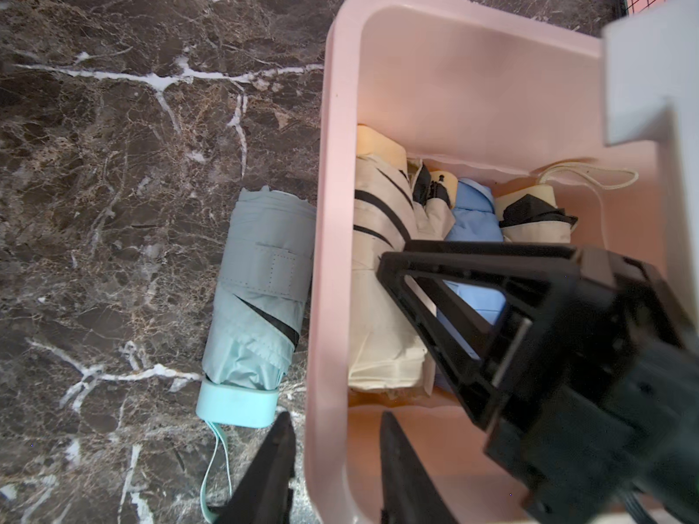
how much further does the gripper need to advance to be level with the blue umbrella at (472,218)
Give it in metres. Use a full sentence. The gripper's remaining advance to be level with the blue umbrella at (472,218) is 0.164 metres.
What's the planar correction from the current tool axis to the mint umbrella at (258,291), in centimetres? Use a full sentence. To center the mint umbrella at (258,291) on the tool axis, the gripper moves 5.3 centimetres to the left and 2.0 centimetres down.
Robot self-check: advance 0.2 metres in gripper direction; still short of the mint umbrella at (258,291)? No.
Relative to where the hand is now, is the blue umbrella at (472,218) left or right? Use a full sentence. Aligning the TCP with the blue umbrella at (472,218) requires a shift to the right.
